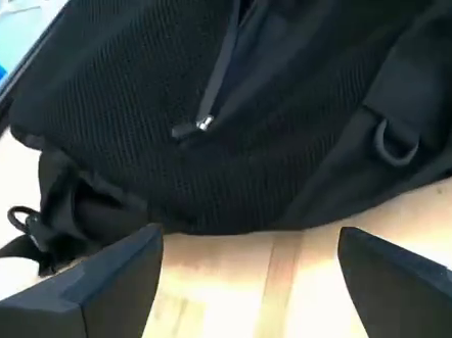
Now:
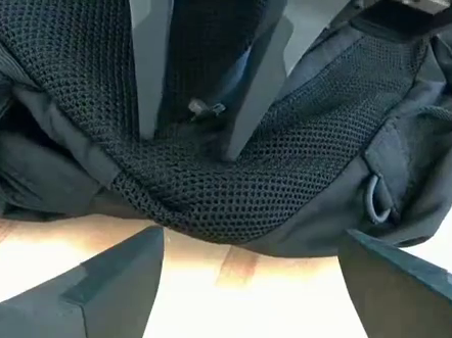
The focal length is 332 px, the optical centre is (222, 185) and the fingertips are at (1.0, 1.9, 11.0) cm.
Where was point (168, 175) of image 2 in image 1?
[180, 194]
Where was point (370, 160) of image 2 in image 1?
[374, 106]
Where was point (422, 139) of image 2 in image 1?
out of view
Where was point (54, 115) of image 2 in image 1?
[98, 180]
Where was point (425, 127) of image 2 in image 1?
out of view
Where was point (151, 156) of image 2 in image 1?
[166, 184]
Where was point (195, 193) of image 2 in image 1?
[205, 201]
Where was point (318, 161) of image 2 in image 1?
[314, 131]
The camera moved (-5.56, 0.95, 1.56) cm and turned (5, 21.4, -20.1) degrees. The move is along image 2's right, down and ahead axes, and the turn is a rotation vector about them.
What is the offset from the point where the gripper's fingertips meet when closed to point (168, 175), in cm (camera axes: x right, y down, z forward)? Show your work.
Same point in image 1: (180, 194)
Lens distortion: small
With the camera's turn undone = (180, 194) rotated by (-5, -21.4, 20.1) degrees = (37, 185)
Shift in x = 37 - 168 = -131 px
Pixels from centre = 37 - 222 = -185 px
Depth = (focal length × move right - pixels from centre × move ahead) / shift = (332 × (-5.56) - (-185) × 1.56) / (-131) = (-1845.92 - (-288.6)) / (-131) = -1557.32 / (-131) = 11.9 cm
Right of the camera = (x - centre x) × depth / focal length = (168 - 222) × 11.9 / 332 = -1.9 cm
Down from the camera = (y - centre y) × depth / focal length = (175 - 185) × 11.9 / 332 = -0.4 cm
Offset = (right, down, depth) - fingertips = (-1.9, -0.4, 11.9) - (1.0, 1.9, 11.0) = (-2.9, -2.3, 0.9) cm
Between the fingers? no
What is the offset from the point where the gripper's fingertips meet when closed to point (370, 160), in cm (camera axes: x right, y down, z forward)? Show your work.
Same point in image 1: (374, 106)
Lens distortion: small
With the camera's turn undone = (374, 106) rotated by (-5, -21.4, 20.1) degrees = (253, 172)
Shift in x = 253 - 370 = -117 px
Pixels from centre = 253 - 222 = 31 px
Depth = (focal length × move right - pixels from centre × move ahead) / shift = (332 × (-5.56) - 31 × 1.56) / (-117) = (-1845.92 - 48.36) / (-117) = -1894.28 / (-117) = 16.2 cm
Right of the camera = (x - centre x) × depth / focal length = (370 - 222) × 16.2 / 332 = 7.2 cm
Down from the camera = (y - centre y) × depth / focal length = (160 - 185) × 16.2 / 332 = -1.2 cm
Offset = (right, down, depth) - fingertips = (7.2, -1.2, 16.2) - (1.0, 1.9, 11.0) = (6.2, -3.1, 5.2) cm
Between the fingers? no
